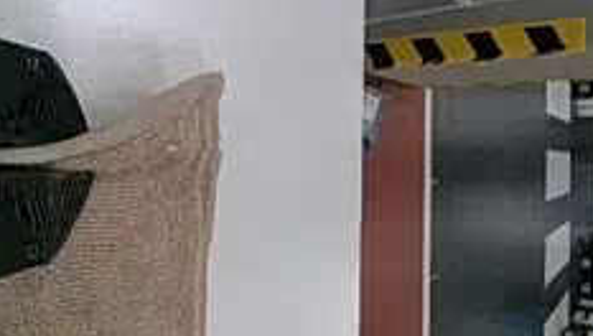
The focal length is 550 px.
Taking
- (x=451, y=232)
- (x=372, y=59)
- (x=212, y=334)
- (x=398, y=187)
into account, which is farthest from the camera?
(x=451, y=232)

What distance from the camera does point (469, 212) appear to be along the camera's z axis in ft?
11.807

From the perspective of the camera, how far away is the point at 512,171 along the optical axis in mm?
4669

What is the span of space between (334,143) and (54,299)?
21.2cm

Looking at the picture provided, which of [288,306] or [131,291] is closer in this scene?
[131,291]

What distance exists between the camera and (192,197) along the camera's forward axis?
0.767ft

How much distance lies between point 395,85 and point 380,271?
869 mm

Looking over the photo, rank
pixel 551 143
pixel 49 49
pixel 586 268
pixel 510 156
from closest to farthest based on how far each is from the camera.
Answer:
pixel 49 49
pixel 510 156
pixel 551 143
pixel 586 268

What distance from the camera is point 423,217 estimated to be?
9.640ft

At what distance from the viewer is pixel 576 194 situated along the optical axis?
7.988 m

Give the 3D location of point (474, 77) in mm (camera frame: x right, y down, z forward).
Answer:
(736, -377, 2316)

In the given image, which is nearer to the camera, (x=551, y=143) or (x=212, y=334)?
(x=212, y=334)

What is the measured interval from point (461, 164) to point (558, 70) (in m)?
1.356

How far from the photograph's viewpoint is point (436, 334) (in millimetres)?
3104

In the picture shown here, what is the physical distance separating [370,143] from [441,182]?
1.260 m

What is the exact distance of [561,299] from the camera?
22.705ft

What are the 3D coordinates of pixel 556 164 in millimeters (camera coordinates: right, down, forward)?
(3036, -49, 6593)

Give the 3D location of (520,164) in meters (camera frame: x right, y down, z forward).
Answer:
(1.956, -0.036, 4.917)

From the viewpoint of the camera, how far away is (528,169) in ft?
17.063

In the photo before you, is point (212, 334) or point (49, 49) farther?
point (212, 334)

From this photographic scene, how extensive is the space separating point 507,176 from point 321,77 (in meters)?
4.482

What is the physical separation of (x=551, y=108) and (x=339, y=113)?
6.574 metres

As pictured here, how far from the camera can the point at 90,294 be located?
195mm
